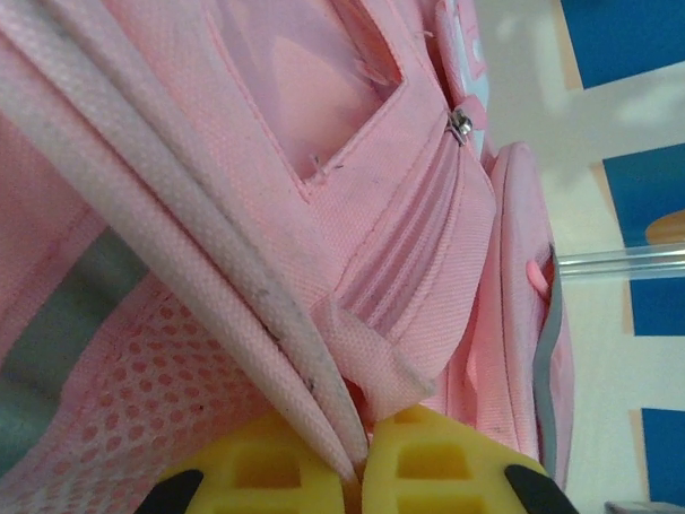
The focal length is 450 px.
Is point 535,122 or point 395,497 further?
point 535,122

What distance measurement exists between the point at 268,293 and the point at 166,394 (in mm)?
36

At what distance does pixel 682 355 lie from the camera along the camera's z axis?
2.129ft

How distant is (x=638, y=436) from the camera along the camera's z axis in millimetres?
636

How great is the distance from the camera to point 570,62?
43.2 centimetres

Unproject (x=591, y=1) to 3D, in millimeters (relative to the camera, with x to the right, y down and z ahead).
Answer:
(216, -221, 377)

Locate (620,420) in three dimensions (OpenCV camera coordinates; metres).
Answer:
(0.416, 0.245, 0.655)

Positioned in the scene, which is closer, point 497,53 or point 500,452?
point 500,452

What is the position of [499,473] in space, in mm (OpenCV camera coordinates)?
(22, 30, 61)

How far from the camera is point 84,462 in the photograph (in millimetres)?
77

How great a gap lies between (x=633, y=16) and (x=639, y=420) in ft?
1.81

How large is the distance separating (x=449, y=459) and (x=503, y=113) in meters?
0.51

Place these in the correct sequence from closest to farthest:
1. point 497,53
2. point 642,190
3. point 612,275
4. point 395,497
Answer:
point 395,497, point 497,53, point 642,190, point 612,275

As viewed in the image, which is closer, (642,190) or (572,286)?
(642,190)

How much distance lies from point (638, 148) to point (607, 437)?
1.392 ft

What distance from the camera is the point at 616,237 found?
0.69 meters

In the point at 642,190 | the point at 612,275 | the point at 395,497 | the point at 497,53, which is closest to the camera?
the point at 395,497

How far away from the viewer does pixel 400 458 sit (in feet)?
0.23

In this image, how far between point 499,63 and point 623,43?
110 millimetres

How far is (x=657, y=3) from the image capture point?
37.0cm

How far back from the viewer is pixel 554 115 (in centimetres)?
49.4

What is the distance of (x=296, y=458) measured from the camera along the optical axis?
2.67 inches
